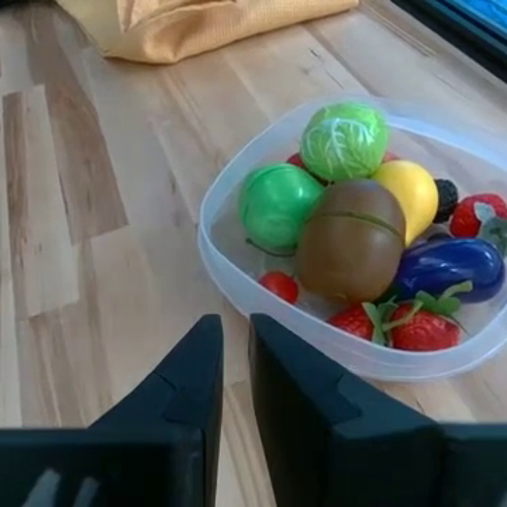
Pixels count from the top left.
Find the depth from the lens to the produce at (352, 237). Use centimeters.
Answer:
21.5 centimeters
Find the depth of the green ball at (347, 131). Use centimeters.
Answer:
25.1 centimeters
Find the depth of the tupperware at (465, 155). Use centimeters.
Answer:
28.9 centimeters
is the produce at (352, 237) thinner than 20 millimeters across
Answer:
no
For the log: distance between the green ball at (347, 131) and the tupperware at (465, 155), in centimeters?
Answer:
9.6 centimeters
